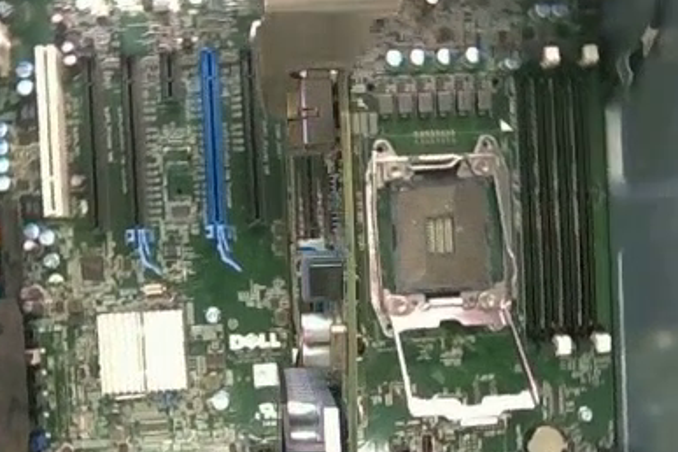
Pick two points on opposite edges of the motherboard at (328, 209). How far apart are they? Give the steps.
Physical size ≈ 30.5 cm
Edges: (21, 225), (603, 196)
Size in pixels = sqrt((603 - 21)^2 + (225 - 196)^2) = 583 px
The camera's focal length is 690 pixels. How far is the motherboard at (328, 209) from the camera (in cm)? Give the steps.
Distance = focal length * physical size / size in pixels = 690 * 30.5 / 583 = 36.1 cm
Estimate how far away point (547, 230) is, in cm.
36.2
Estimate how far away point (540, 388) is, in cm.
36.6
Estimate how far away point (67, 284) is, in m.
0.359
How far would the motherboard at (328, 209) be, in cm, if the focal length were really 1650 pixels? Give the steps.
Distance = focal length * physical size / size in pixels = 1650 * 30.5 / 583 = 86.3 cm
